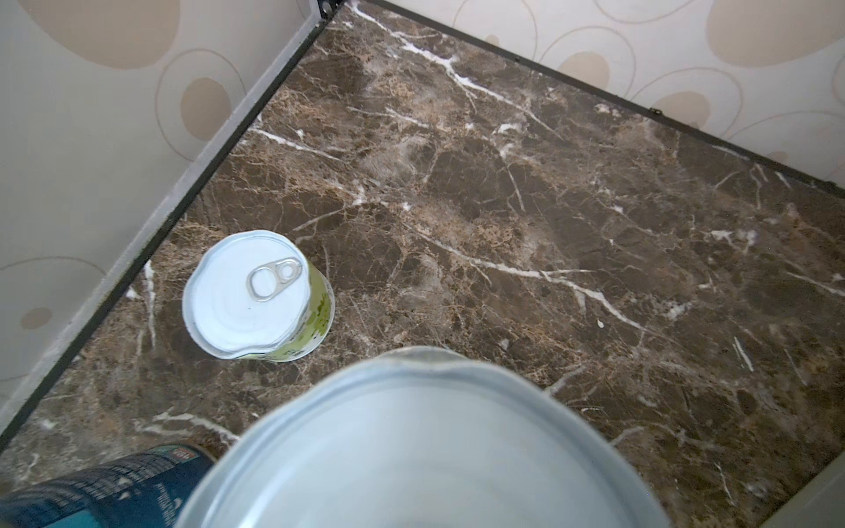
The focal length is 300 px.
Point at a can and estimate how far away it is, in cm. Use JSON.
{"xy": [256, 295], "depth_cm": 17.9}
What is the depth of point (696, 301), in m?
0.254
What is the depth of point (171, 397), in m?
0.216
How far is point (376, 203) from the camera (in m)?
0.268
